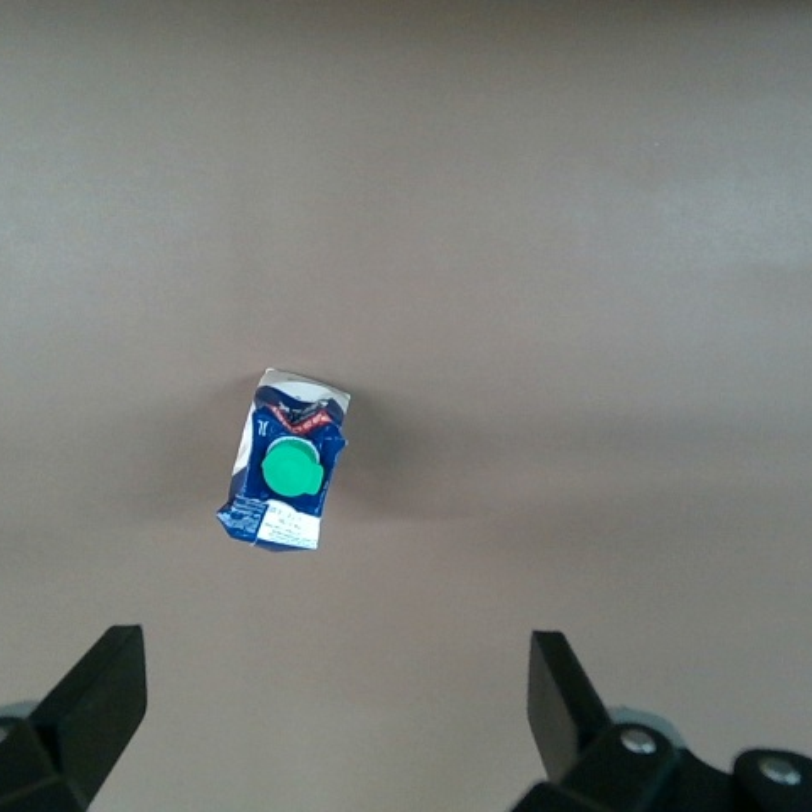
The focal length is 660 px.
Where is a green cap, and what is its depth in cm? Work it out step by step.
Position in the image: (290, 466)
Edge pixels: (263, 467), (322, 467)
Apparent size = 322 - 263 = 59 px
Real size ≈ 3.4 cm
Distance from the camera = focal length × real size / apparent size = 660 × 3.4 / 59 = 38.0 cm
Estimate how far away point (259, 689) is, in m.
0.607
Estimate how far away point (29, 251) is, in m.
0.531
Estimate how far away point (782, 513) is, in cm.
60.9
